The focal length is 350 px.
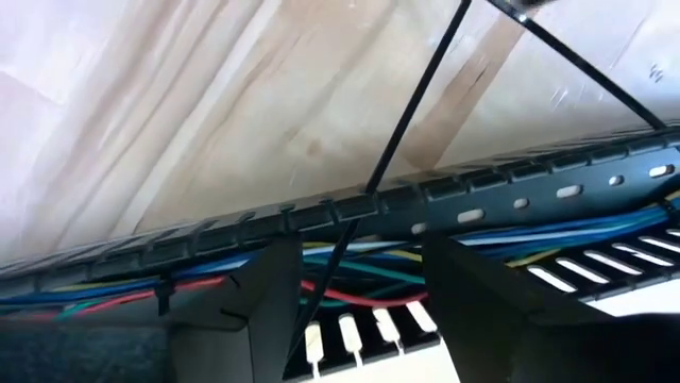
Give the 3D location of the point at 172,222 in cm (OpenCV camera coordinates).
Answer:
(-6.7, 1.2, 13.8)

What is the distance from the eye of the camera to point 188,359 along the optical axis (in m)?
0.039

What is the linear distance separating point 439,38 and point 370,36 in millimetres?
30

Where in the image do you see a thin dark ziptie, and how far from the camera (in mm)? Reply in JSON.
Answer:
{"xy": [413, 101], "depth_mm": 147}

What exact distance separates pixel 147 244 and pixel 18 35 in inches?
3.54

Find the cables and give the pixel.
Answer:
(352, 261)

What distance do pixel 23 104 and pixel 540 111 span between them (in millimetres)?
208

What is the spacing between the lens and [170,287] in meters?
0.114

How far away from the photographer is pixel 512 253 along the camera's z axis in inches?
5.52

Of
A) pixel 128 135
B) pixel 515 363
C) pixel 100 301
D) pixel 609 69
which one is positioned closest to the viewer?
pixel 515 363

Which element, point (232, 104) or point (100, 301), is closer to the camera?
point (100, 301)

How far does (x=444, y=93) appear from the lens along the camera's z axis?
14.9 centimetres

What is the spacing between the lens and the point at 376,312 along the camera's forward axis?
0.423 feet

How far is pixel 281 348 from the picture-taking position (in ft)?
0.264

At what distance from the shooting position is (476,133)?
0.501 feet

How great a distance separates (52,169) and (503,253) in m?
0.178

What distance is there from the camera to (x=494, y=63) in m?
0.150

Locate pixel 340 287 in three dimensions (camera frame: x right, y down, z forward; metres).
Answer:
(0.000, 0.035, 0.129)

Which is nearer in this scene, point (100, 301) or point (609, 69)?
point (100, 301)
